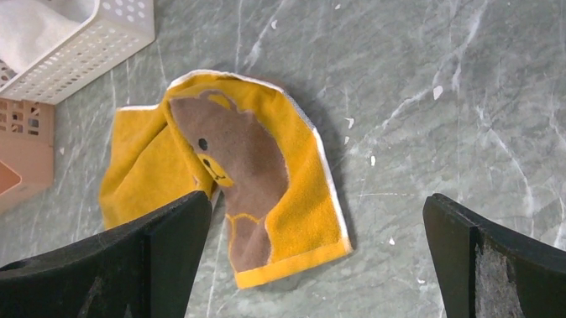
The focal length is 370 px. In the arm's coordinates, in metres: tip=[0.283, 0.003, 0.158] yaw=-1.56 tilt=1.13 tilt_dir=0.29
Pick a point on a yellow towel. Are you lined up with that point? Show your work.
Yellow towel: at (226, 138)
Where the gripper would land if lowered straight down: (423, 210)
Offset right in the picture ≈ -0.163 m
Offset up in the picture ≈ 0.065 m
Picture right, in the arm's axes = (cos(yaw), sin(yaw)) = (cos(-1.56), sin(-1.56)) = (0.011, -1.000)
Picture up, in the arm's axes = (-sin(yaw), cos(yaw)) = (1.000, 0.011)
Move = offset right × picture right + offset up × picture up = -0.163 × (0.011, -1.000) + 0.065 × (1.000, 0.011) = (0.063, 0.164) m
New position = tip + move = (0.283, 0.003) + (0.063, 0.164) = (0.346, 0.167) m
Length of the move = √(0.063² + 0.164²) = 0.176 m
Lined up (within 0.02 m)? 0.176 ≥ 0.02, so no
